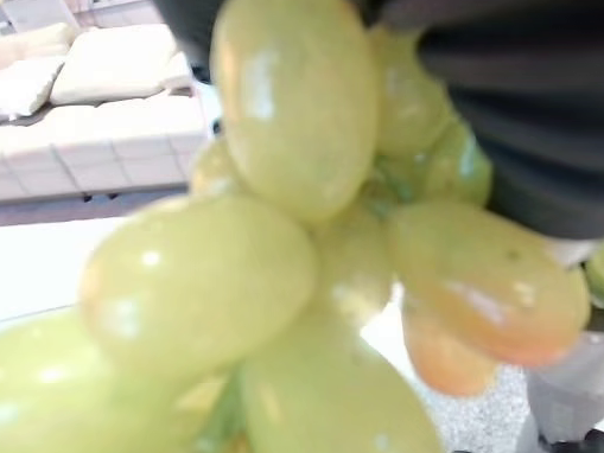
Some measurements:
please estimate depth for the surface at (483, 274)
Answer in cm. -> The camera is 6.8cm from the surface at (483, 274).
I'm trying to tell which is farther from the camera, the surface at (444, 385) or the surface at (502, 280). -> Probably the surface at (444, 385).
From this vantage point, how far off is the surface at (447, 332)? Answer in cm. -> About 7.6cm from the camera.
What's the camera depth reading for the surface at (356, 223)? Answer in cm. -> Around 8.0cm.
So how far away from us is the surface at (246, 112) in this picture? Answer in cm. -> 6.4cm from the camera.
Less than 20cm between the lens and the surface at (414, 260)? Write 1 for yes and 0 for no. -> 1
